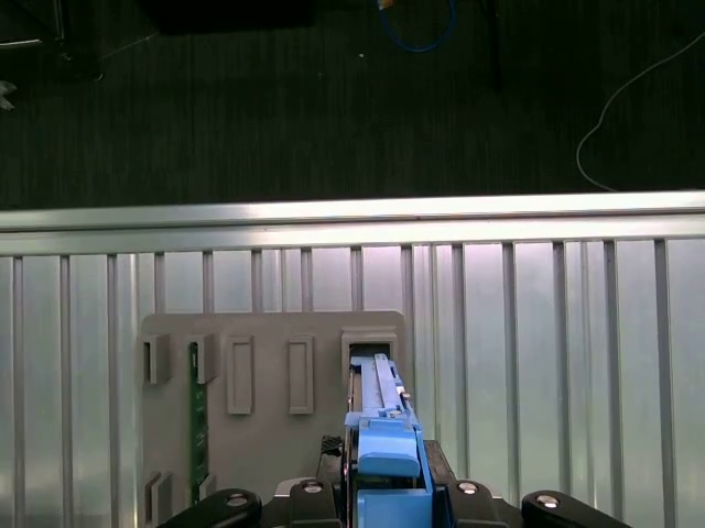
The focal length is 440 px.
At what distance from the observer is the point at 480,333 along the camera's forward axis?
34.2cm

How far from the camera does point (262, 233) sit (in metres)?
0.345

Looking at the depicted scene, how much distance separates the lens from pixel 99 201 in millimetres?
1196

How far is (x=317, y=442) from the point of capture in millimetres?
334

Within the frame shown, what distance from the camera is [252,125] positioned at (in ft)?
3.863

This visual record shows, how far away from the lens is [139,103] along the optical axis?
1189 mm

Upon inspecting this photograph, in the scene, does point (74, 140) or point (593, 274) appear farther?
point (74, 140)

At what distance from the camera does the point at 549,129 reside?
1.158 metres

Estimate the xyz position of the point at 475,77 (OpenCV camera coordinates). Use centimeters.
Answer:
(33.0, -51.7, 116.5)

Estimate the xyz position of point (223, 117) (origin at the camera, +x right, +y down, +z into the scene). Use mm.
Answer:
(-353, -415, 1180)

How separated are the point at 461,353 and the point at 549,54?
114.0cm

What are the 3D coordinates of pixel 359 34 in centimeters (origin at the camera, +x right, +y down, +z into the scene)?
(1.9, -63.7, 117.3)

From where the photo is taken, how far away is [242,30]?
1179mm

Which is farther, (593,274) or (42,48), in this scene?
(42,48)

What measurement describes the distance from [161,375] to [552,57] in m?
1.266

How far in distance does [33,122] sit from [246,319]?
1.265 metres

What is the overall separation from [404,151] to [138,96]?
2.454 ft

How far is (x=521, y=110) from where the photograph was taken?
3.808 feet

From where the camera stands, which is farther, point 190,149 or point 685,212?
point 190,149

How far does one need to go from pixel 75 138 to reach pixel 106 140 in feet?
0.293

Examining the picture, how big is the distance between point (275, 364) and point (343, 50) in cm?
107.2
